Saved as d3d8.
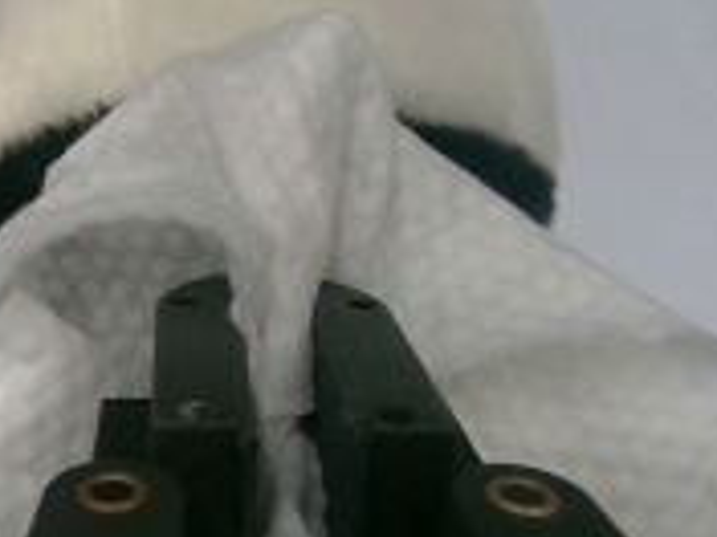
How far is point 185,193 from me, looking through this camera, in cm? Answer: 9.3 centimeters
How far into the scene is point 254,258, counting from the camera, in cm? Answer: 9.5 centimeters
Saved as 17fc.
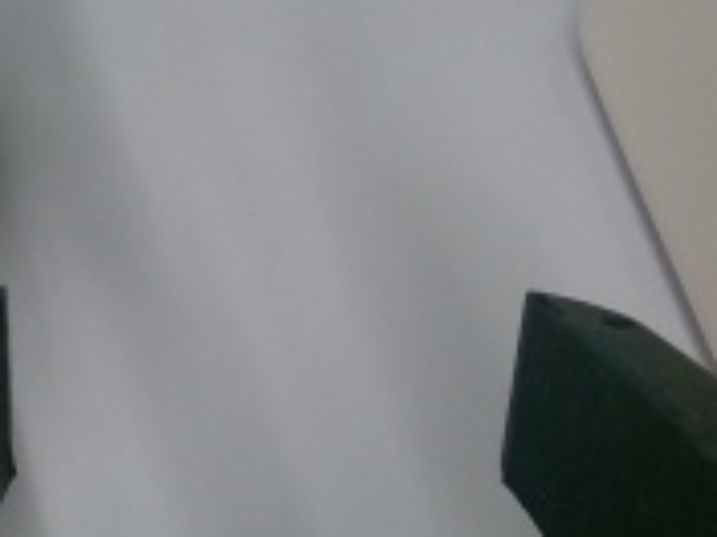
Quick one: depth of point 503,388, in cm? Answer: 25.8 centimeters
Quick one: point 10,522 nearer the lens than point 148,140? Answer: yes
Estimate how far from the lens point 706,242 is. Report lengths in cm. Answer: 25.7 centimeters
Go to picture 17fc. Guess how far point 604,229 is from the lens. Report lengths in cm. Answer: 28.6 centimeters
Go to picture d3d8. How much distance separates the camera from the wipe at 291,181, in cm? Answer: 9.7 centimeters
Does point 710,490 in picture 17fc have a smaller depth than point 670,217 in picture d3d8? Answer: yes
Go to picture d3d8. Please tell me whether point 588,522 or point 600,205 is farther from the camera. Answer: point 600,205
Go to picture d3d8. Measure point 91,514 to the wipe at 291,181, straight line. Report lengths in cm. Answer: 4.5 centimeters
